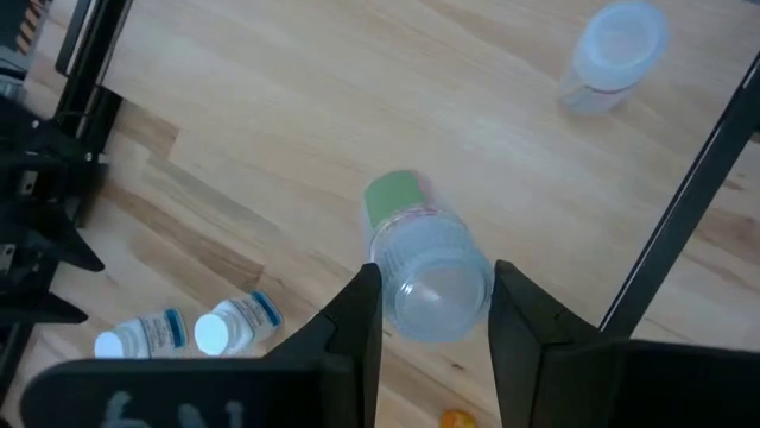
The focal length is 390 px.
**Question:** Could you tell me the width of the white bottle seen at x=244, y=320?
a: 1.5 cm
b: 4.8 cm
c: 2.7 cm
**Answer:** b

**Question:** Looking at this picture, how long is the white bottle seen at x=244, y=320?
a: 8.0 cm
b: 4.7 cm
**Answer:** a

**Question:** Distance, the round white cap seen at x=211, y=328 to the white bottle seen at x=244, y=320?
a: 2.9 cm
b: 4.7 cm
**Answer:** a

